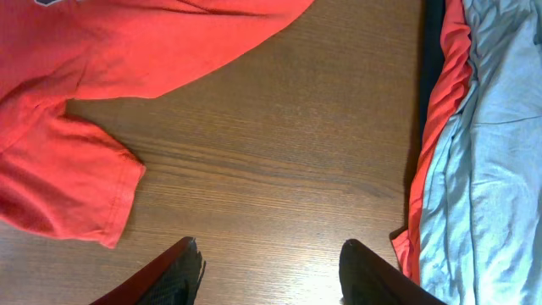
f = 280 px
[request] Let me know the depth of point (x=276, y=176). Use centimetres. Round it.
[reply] approx. 33 centimetres
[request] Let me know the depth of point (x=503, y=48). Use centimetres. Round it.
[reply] approx. 31 centimetres
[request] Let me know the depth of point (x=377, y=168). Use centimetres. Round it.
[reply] approx. 35 centimetres
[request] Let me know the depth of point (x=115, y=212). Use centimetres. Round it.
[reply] approx. 29 centimetres
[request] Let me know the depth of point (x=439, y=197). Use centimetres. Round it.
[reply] approx. 34 centimetres
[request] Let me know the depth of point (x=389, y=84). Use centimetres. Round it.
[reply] approx. 35 centimetres
